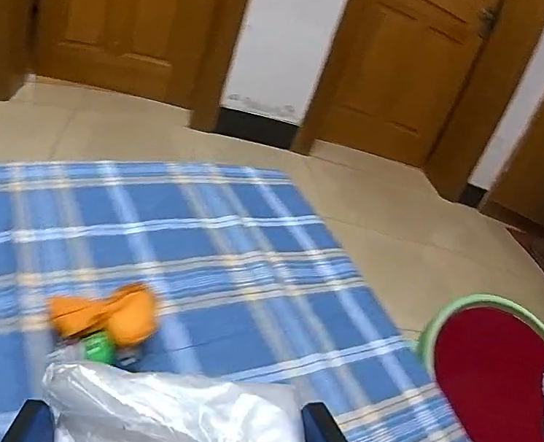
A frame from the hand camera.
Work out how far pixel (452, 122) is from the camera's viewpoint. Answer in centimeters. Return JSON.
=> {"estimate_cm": 228.5}
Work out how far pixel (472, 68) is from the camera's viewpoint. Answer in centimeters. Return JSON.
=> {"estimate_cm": 214.6}
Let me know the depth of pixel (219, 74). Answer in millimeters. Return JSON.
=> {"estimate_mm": 1742}
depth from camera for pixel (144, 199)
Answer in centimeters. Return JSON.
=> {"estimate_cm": 38.1}
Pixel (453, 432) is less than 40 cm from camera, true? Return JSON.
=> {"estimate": true}
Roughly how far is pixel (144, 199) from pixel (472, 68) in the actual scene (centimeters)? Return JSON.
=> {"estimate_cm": 228.8}
